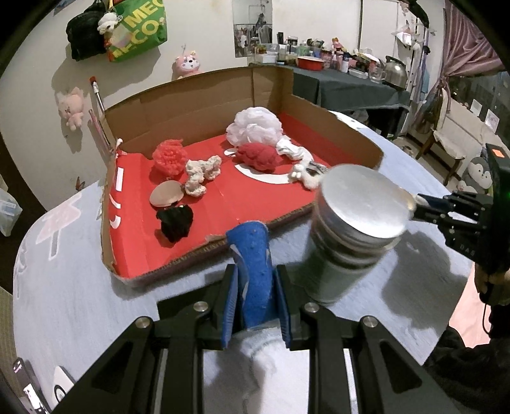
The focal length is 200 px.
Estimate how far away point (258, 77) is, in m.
0.31
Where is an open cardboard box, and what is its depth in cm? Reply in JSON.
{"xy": [198, 92], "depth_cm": 28.3}
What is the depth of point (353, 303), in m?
0.17
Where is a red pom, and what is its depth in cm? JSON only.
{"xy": [169, 156], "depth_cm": 26.2}
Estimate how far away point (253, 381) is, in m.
0.13
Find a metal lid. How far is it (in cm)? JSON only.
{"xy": [357, 217], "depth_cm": 8.5}
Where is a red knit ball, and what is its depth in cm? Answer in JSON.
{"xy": [258, 156], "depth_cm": 27.4}
